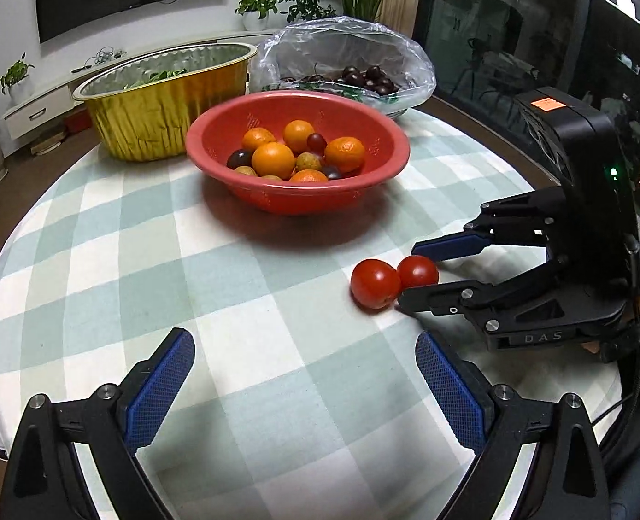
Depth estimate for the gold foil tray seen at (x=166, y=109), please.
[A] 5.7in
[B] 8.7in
[B]

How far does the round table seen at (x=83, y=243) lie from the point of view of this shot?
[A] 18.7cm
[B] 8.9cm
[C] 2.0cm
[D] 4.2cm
[A]

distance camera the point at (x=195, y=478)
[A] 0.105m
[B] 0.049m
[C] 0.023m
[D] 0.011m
[A]

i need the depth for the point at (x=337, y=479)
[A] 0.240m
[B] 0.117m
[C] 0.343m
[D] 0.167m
[B]

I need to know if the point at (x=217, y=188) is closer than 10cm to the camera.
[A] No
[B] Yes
[A]

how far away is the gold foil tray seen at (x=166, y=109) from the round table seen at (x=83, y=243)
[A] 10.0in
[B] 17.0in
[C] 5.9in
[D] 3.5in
[C]

